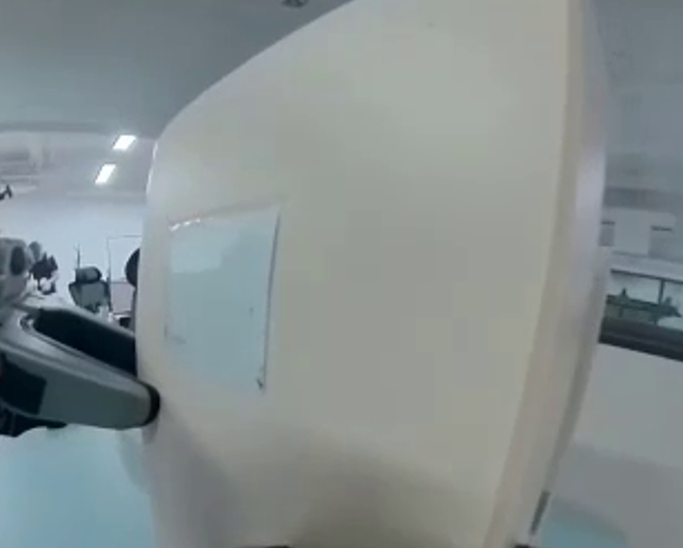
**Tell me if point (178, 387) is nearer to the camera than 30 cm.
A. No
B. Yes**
B.

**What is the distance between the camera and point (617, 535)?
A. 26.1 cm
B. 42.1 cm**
A.

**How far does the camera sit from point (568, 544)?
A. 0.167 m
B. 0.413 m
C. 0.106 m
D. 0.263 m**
D.

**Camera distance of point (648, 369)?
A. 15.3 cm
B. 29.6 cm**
B.

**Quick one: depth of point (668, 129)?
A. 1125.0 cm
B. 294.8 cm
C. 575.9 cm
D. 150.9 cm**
B.

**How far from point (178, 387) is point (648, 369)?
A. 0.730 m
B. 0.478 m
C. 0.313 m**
B.

